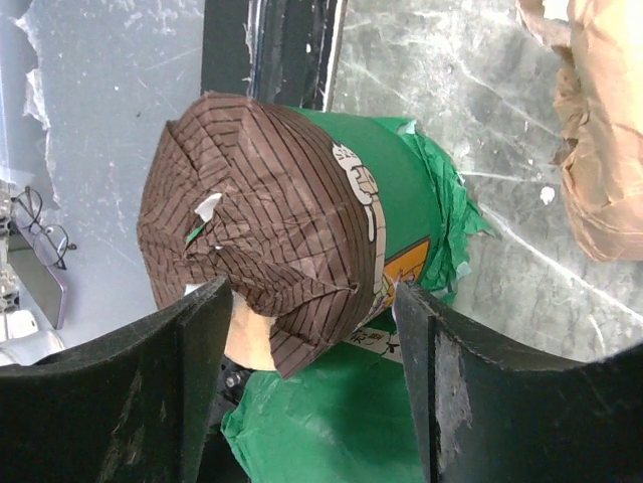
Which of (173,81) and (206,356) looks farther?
(173,81)

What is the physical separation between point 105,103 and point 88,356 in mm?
380

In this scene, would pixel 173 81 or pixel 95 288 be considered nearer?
pixel 173 81

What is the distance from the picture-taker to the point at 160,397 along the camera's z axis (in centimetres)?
8.8

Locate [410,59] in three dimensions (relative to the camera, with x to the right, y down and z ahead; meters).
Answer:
(0.046, -0.101, 0.222)

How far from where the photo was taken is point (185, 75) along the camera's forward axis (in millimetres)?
314

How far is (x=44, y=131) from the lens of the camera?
459mm

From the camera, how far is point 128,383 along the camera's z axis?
7.5 centimetres

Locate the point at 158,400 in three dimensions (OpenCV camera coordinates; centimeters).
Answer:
(-3.8, 3.6, 8.7)

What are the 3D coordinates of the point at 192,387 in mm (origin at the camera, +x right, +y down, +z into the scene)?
(-37, 41, 108)

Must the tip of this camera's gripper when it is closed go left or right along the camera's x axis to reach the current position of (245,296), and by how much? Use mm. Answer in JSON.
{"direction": "left", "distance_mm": 30}

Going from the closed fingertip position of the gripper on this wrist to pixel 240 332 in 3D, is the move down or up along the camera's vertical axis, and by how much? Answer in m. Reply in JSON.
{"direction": "down", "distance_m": 0.022}

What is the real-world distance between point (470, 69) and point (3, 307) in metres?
0.703

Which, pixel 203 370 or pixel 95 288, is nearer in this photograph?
pixel 203 370

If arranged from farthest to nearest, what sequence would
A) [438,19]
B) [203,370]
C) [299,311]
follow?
1. [438,19]
2. [299,311]
3. [203,370]

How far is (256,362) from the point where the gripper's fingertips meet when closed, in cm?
4.6

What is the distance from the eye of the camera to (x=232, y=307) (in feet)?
0.504

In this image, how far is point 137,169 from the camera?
0.370m

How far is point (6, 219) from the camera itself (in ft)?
1.824

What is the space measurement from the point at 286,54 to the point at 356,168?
0.150m

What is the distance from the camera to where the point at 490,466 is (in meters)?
0.067

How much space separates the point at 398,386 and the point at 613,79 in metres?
0.136

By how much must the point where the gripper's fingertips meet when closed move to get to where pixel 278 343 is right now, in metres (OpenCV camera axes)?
(-0.016, 0.024, 0.004)

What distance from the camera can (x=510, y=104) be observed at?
0.199m

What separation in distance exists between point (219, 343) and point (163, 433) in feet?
0.151

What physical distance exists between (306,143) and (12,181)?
1.885 ft

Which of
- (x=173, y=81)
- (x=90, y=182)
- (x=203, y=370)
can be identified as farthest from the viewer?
(x=90, y=182)
